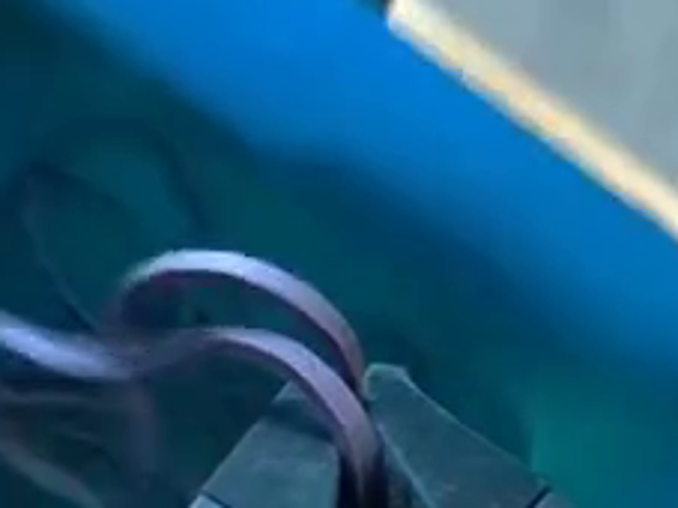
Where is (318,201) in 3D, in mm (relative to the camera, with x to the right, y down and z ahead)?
(-5, -11, 199)

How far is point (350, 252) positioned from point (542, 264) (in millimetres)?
42

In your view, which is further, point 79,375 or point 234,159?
point 234,159

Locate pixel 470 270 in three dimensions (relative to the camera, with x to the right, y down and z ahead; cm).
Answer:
(2.6, 0.3, 19.6)

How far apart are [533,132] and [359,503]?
0.284ft

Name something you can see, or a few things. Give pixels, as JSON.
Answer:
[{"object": "dark rubber band", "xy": [252, 309]}]

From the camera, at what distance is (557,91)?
1.35 m

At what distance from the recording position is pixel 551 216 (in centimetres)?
17.0

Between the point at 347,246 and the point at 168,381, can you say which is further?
the point at 347,246

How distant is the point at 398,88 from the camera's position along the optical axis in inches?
6.33

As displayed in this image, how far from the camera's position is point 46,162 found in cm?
18.6

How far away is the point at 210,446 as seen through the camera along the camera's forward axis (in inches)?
7.22

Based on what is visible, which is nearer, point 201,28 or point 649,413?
point 201,28

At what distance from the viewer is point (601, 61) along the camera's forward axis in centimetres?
139.3

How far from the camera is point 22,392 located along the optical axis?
173 mm

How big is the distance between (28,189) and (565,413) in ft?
0.39

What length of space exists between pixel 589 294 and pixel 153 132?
0.09 meters

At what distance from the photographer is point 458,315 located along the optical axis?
208mm
